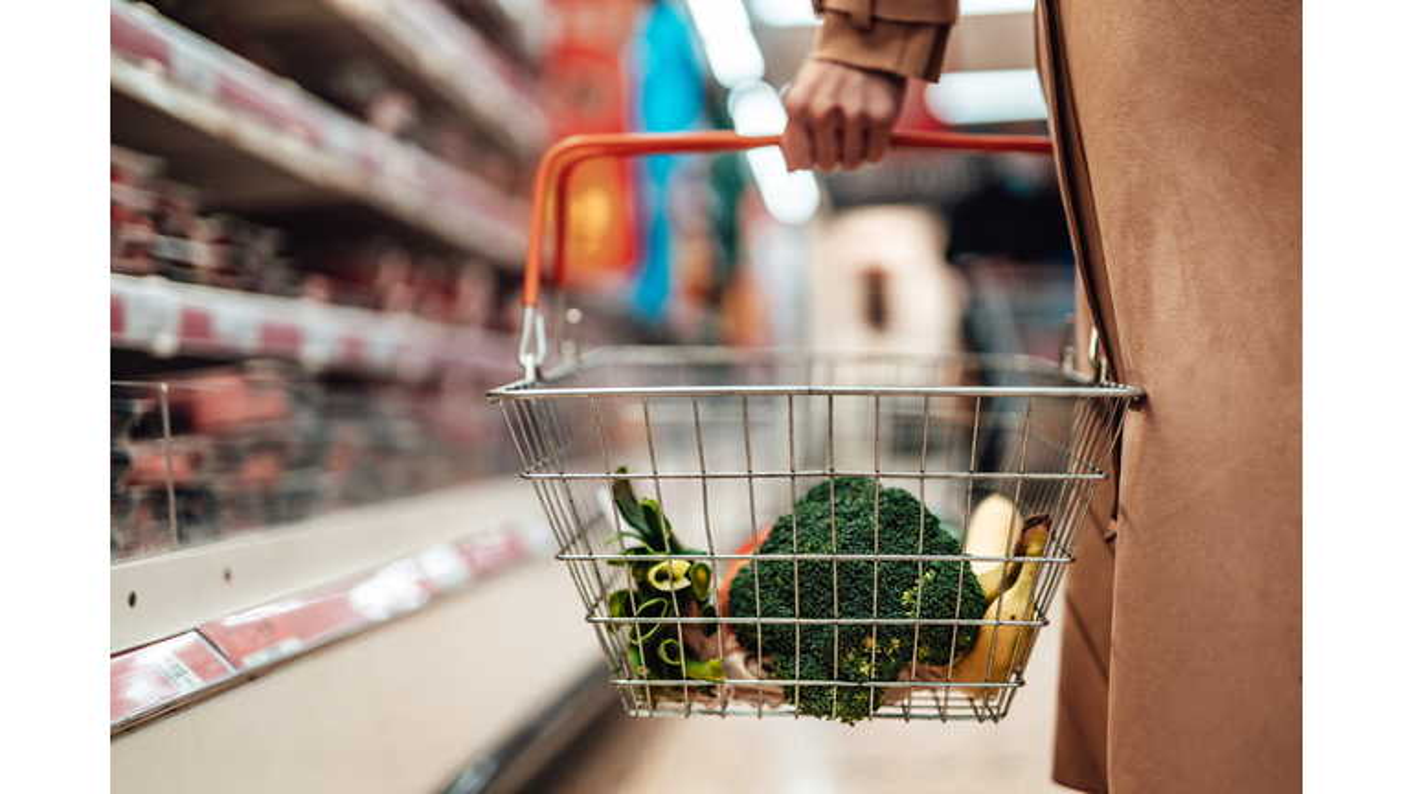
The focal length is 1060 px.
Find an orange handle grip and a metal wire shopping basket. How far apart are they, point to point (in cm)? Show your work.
Orange handle grip: pixel (693, 146), depth ≈ 70.7 cm
Metal wire shopping basket: pixel (809, 502), depth ≈ 68.0 cm
Gap in the image plane ≈ 24.6 cm
Depth gap = 70.7 − 68.0 = 2.7 cm
Total distance = √(gap in the image plane² + depth gap²) = √(24.6² + 2.7²) = 24.7 cm
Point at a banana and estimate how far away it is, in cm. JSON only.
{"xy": [1004, 636], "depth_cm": 63.0}
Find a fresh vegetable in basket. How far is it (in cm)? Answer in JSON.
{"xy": [855, 596], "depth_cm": 61.5}
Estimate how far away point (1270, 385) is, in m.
0.541
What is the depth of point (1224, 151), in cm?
55.0
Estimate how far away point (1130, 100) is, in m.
0.569
